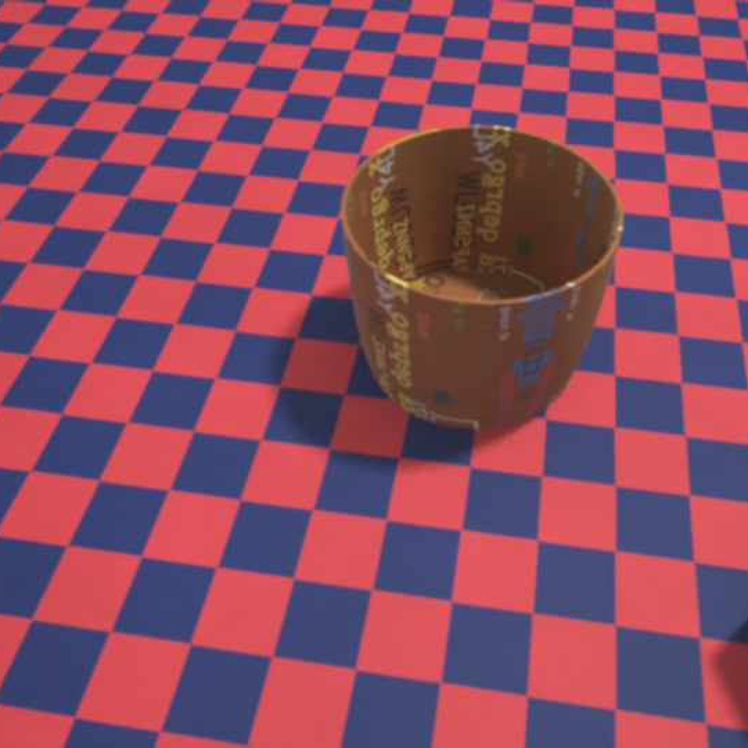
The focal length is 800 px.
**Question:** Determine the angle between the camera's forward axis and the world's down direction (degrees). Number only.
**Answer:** 40

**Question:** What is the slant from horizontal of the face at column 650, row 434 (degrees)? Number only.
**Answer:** 0

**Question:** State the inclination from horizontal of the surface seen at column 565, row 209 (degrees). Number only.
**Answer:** 88

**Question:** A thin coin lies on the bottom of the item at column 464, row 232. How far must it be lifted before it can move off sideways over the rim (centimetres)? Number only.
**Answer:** 6.7

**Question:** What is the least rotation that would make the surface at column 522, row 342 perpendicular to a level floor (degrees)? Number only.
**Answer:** 1

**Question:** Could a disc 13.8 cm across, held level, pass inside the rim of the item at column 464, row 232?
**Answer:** nope

